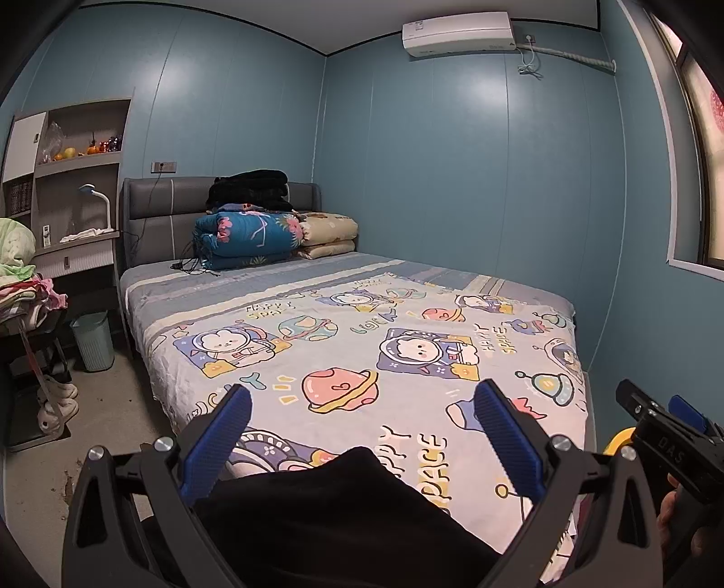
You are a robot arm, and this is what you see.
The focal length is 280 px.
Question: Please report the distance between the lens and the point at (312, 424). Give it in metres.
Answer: 0.43 metres

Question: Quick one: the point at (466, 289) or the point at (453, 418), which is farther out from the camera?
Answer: The point at (466, 289)

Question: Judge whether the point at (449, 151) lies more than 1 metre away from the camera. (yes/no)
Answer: Yes

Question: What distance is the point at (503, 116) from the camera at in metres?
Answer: 1.41 metres

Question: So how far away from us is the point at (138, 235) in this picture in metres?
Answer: 1.33 metres

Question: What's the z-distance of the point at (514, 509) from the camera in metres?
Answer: 0.25 metres

